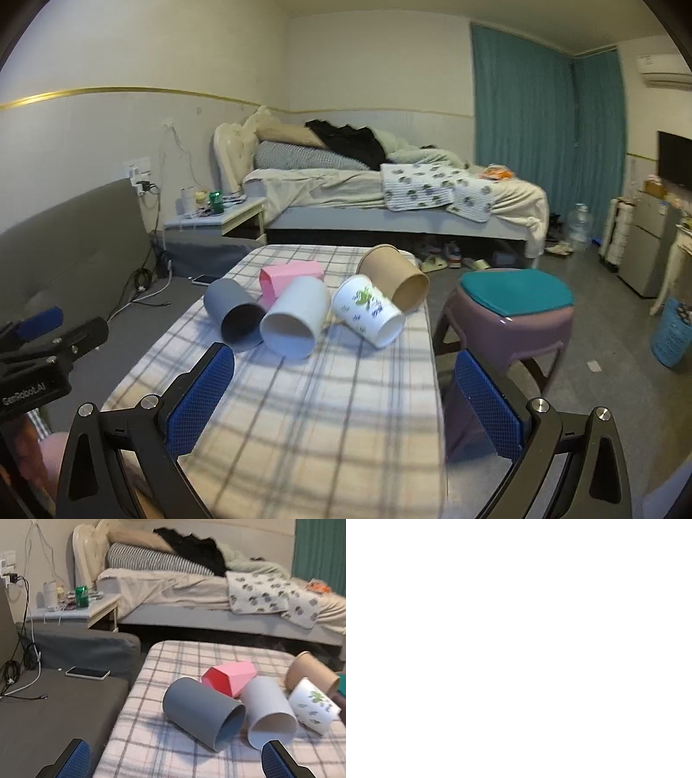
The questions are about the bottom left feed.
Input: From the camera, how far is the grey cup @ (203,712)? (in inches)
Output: Approx. 11.3 inches.
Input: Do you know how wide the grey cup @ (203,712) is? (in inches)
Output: Approx. 2.7 inches.
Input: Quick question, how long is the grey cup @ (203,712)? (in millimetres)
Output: Approx. 120 millimetres.
